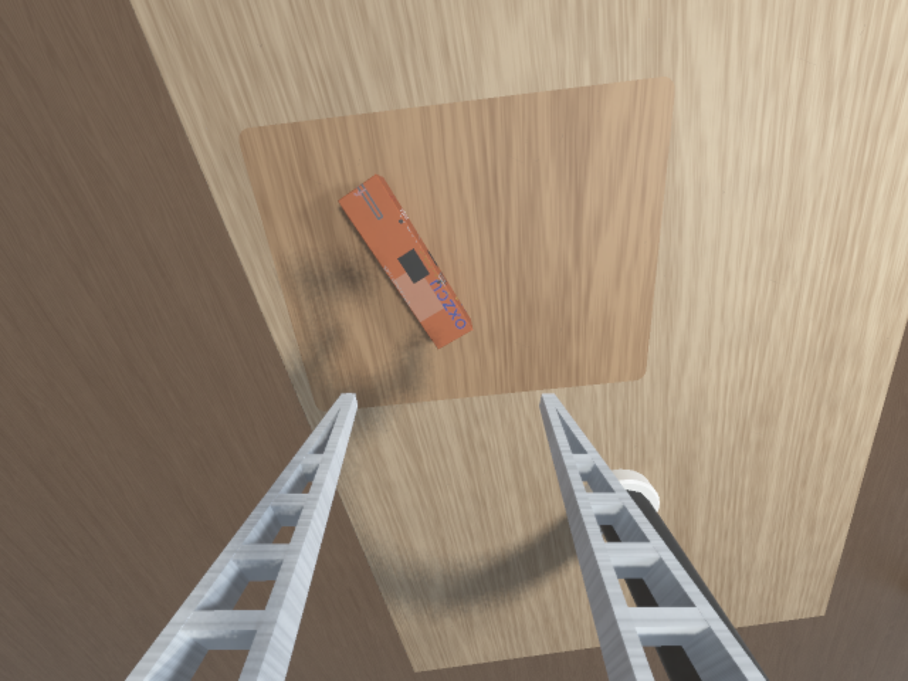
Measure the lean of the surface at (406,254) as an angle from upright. 90 degrees
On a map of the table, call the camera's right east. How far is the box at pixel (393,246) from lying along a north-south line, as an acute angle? 29 degrees
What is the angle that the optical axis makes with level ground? 69 degrees
